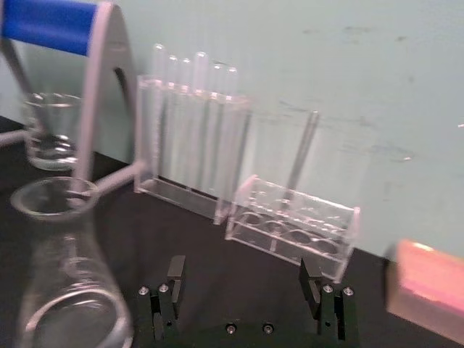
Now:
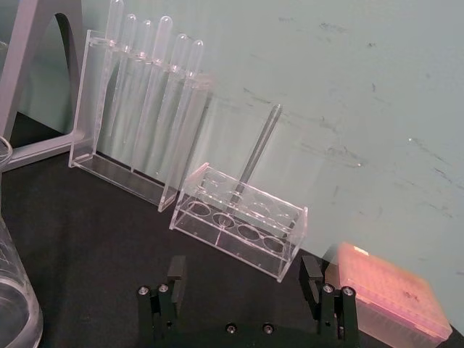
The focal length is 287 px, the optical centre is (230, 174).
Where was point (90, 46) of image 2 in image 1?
[142, 88]
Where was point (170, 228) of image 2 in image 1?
[226, 238]
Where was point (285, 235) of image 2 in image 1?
[338, 236]
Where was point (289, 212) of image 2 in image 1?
[340, 213]
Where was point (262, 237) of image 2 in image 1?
[315, 240]
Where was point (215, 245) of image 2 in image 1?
[270, 251]
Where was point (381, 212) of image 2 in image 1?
[440, 204]
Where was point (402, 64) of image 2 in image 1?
[438, 50]
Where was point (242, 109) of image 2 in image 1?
[281, 121]
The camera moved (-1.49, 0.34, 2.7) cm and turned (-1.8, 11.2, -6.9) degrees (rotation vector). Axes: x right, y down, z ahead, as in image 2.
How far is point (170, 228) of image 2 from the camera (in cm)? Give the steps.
Match in image 1: (226, 238)
Lens distortion: small
Corrected for the turn = (226, 238) rotated by (1.8, -11.2, 6.9) degrees = (162, 226)
Shift in x = 162 − 170 = -8 px, too small to triangulate
Depth ≈ 35.9 cm
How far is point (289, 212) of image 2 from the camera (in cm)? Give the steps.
Match in image 1: (340, 213)
Lens distortion: small
Corrected for the turn = (340, 213) rotated by (1.8, -11.2, 6.9) degrees = (275, 211)
Shift in x = 275 − 289 = -14 px
Pixels from centre = 275 − 230 = 45 px
Depth = (focal length × move right − pixels from centre × move ahead) / shift = (287 × (-1.49) − 45 × 2.7) / (-14) = (-427.63 − 121.5) / (-14) = -549.13 / (-14) = 39.2 cm
